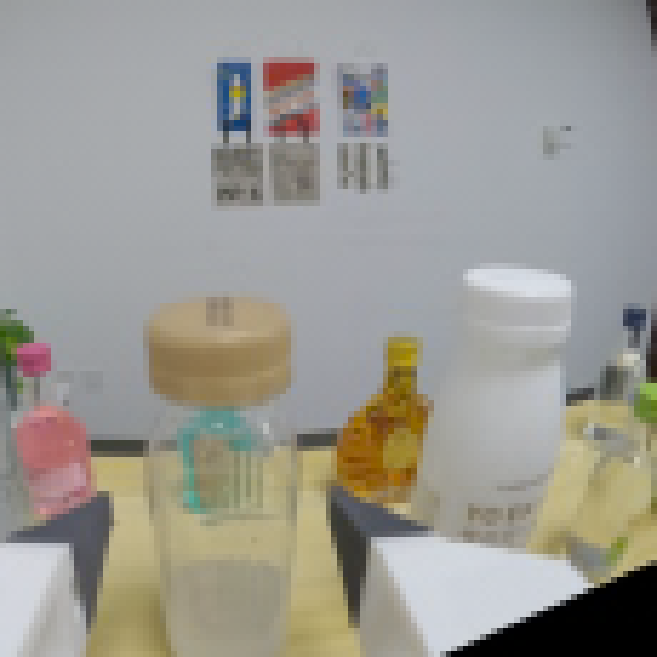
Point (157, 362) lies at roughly 0.12 m from the camera.
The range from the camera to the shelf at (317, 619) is 0.19 m.
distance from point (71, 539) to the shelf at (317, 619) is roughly 0.14 m
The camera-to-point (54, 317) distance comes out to 1.82 m.
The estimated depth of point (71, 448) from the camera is 0.23 m.
